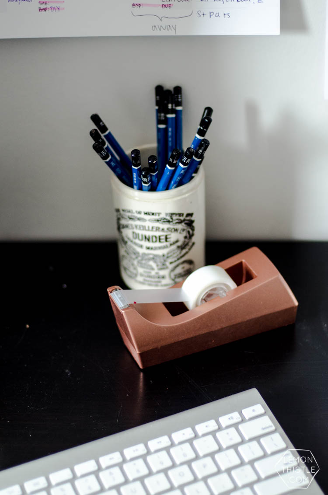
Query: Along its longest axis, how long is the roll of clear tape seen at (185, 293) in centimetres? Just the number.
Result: 9.6
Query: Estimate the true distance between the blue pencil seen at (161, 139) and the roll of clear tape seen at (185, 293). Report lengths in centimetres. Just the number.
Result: 13.6
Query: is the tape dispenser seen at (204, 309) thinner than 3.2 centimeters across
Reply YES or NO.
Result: NO
